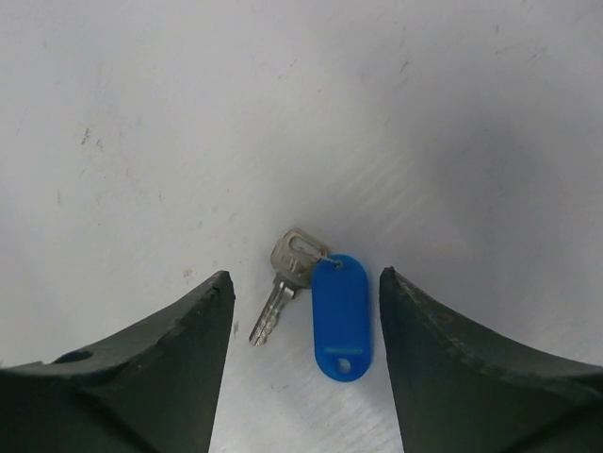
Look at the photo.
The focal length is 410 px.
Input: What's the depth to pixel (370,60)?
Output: About 0.155 m.
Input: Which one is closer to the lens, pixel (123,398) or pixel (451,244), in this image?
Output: Pixel (123,398).
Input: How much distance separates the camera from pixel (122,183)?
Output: About 0.204 m.
